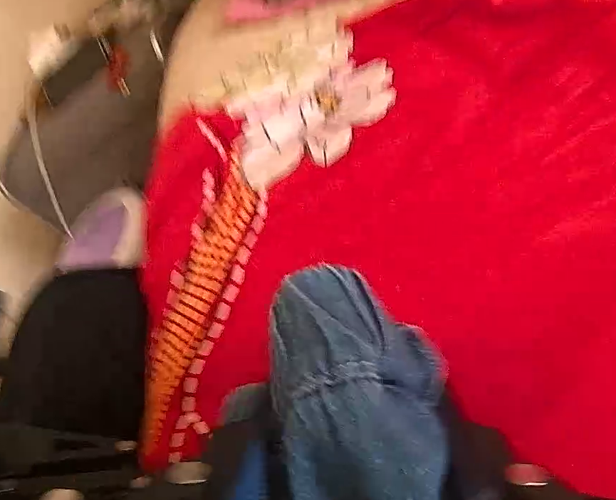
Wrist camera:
I want to know how far the red bedspread seen at (611, 206) is from the camera. No need to be exact. Tell me briefly.

6 inches from the camera.

I want to know how far the pants seen at (353, 404) is from the camera. No need to be exact. Tell me briefly.

4 inches from the camera.

I want to know how far the spot at (169, 393) is from the camera. No need to be exact. Tell me briefly.

8 inches from the camera.

I want to know how far the grey nightstand seen at (77, 112) is from the camera. No need to be exact. Tell me briefly.

24 inches from the camera.

I want to know how far the spot at (164, 338) is from the camera. No need to be exact. Tell me briefly.

8 inches from the camera.

